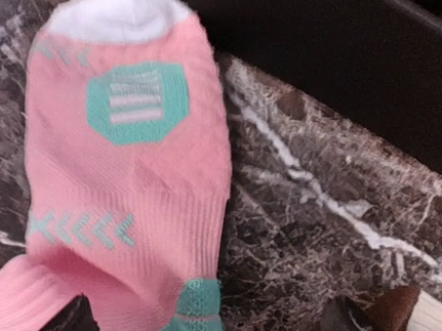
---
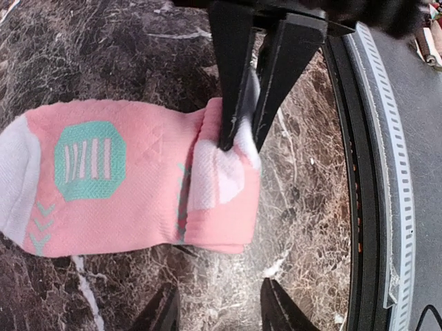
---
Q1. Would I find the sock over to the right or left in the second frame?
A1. left

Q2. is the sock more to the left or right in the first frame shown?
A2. left

